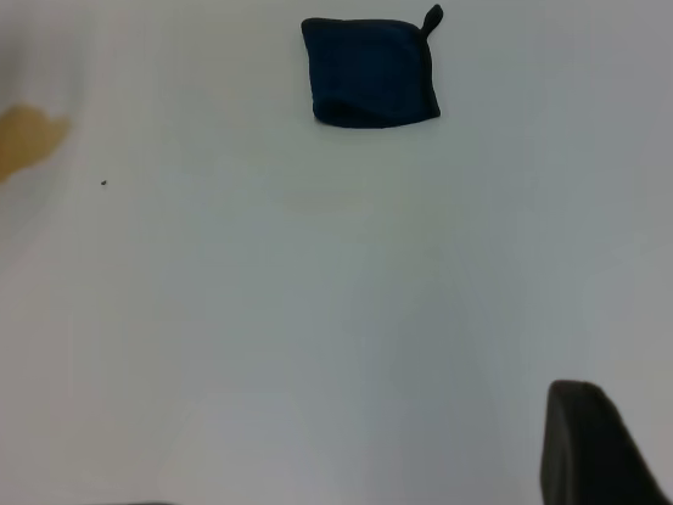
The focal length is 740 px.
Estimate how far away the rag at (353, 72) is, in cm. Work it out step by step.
True size ≈ 10.6 cm
Endpoints: (310, 77), (431, 64)
Size in pixels = √((431 − 310)² + (77 − 64)²) = 122 px
Distance from the camera = focal length × true size / size in pixels = 740 × 10.6 / 122 = 64.3 cm
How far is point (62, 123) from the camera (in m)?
0.613
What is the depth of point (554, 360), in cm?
50.1
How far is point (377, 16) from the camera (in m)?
0.683
